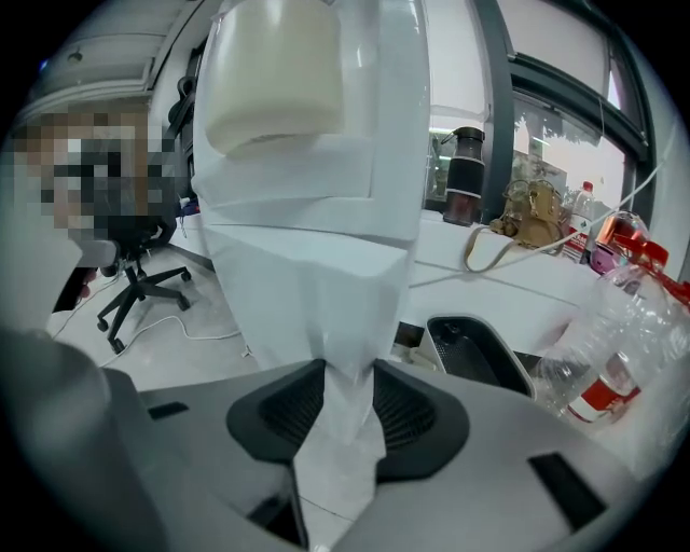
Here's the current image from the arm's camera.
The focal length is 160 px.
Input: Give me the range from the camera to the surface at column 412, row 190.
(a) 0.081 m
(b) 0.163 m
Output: a
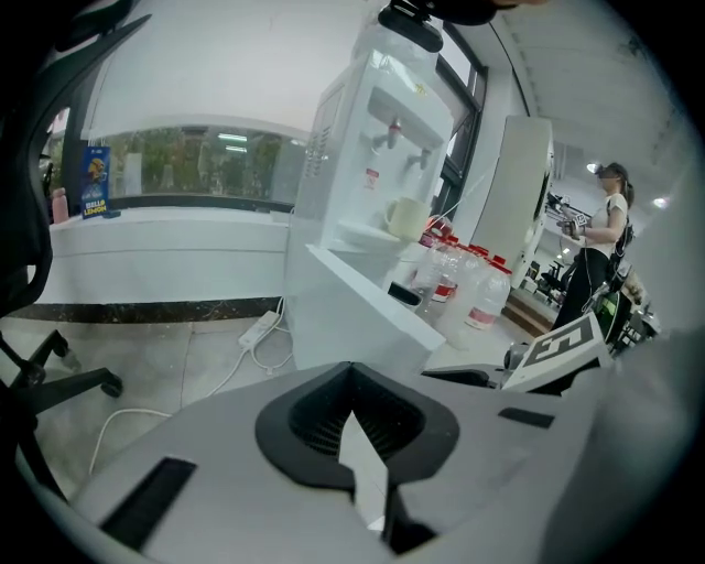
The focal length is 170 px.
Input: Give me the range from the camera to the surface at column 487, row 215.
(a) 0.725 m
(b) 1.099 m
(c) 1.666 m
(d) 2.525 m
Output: b
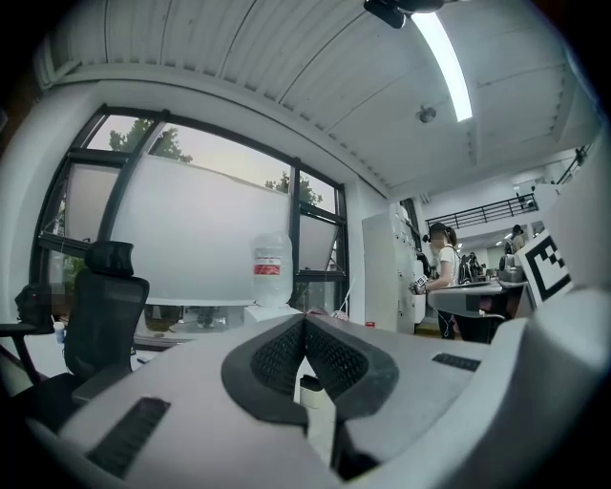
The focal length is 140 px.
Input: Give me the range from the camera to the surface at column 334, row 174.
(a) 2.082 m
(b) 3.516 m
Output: a
